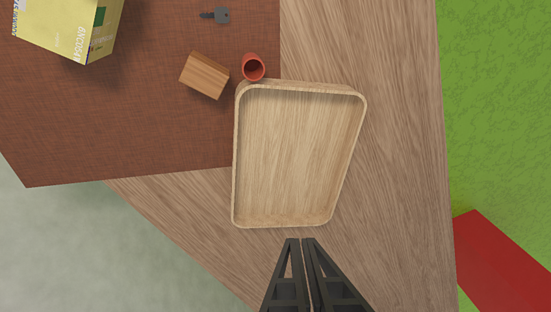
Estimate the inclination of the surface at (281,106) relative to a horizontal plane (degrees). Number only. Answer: 0
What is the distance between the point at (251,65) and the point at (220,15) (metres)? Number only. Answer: 0.074
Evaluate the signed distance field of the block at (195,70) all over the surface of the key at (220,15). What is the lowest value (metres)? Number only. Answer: 0.042
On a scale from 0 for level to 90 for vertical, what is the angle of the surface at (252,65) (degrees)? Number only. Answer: 0
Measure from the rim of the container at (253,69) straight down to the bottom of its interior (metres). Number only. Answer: 0.041
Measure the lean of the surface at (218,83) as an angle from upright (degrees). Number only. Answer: 90
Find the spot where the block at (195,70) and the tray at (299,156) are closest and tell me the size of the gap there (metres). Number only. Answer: 0.021
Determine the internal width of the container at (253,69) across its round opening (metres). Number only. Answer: 0.026
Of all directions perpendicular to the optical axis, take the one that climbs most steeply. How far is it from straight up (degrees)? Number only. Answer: 57
